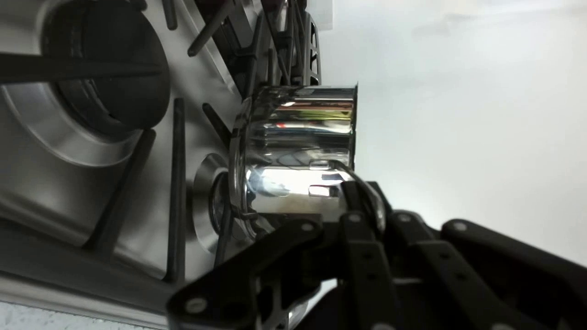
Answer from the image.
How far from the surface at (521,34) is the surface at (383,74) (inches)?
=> roughly 12.3 inches
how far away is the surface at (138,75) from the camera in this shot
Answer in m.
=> It's roughly 0.188 metres from the lens.
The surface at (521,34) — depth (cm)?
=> Looks like 75.9 centimetres.
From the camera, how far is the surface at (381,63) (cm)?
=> Close to 81.2 centimetres.
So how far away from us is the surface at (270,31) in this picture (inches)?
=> Its depth is about 23.3 inches.
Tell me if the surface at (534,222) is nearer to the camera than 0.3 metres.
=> no
